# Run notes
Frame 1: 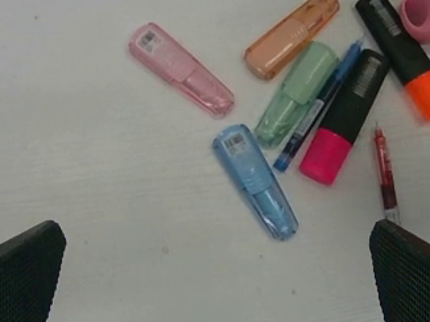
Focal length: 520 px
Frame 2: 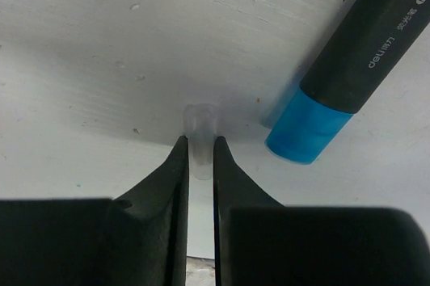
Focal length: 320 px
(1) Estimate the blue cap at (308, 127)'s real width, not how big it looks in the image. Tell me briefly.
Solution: It's about 0.023m across.
